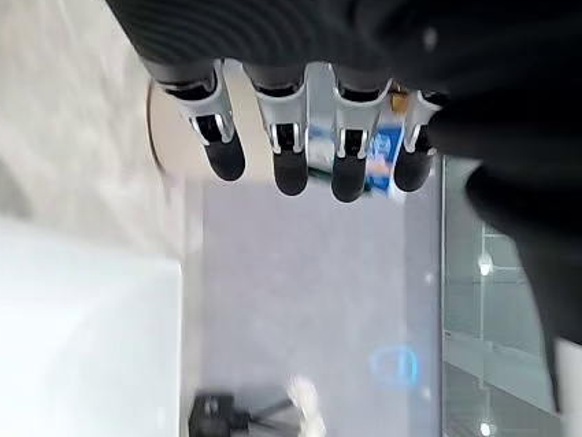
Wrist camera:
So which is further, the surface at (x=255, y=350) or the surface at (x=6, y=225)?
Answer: The surface at (x=255, y=350).
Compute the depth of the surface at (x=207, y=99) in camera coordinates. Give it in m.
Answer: Around 0.132 m.
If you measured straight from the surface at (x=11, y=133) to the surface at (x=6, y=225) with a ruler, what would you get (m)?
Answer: Around 0.042 m.
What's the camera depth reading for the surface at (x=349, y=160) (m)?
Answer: Around 0.166 m.
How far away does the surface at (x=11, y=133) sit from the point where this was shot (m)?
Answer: Around 0.204 m.
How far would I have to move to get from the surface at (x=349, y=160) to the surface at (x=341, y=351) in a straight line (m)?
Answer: Around 0.393 m.
